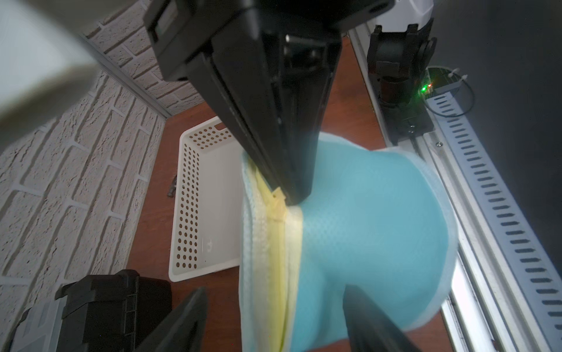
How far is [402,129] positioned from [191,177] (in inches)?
19.00

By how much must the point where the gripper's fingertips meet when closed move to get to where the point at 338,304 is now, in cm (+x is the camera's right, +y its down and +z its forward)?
(4.2, 2.8, 4.0)

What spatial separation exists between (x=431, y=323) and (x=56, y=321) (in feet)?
1.84

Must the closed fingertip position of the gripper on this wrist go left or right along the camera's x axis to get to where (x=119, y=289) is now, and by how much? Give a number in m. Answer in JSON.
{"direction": "left", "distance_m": 0.282}

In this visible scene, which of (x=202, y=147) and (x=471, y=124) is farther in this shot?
(x=202, y=147)

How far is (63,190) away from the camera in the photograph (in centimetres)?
49.6

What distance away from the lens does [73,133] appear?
1.739 feet

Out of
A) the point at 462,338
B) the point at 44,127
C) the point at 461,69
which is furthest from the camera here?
the point at 44,127

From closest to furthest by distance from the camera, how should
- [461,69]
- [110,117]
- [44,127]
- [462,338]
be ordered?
[462,338] < [461,69] < [44,127] < [110,117]

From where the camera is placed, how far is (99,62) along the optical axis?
1.994 feet

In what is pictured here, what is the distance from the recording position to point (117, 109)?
25.38 inches

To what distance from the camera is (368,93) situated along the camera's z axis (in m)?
0.46

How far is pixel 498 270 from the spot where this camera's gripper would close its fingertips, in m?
0.35

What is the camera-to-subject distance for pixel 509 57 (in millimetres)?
362

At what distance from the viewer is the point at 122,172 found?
626mm

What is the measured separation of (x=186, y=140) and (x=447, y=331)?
609mm

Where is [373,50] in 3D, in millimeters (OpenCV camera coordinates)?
(162, -204, 328)

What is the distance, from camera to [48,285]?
448 millimetres

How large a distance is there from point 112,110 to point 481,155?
0.93 metres

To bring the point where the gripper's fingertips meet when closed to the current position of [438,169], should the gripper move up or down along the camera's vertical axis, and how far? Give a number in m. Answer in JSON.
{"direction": "up", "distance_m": 0.070}

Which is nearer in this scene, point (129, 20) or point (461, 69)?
point (461, 69)

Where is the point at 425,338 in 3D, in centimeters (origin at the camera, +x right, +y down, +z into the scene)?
(20.5, 20.1, 27.0)

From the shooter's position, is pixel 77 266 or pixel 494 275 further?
pixel 77 266

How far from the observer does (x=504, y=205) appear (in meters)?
0.29

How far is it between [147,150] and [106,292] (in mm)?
500

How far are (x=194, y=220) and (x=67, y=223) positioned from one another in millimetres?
333

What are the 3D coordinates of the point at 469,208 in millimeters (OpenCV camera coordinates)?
(297, 39, 303)
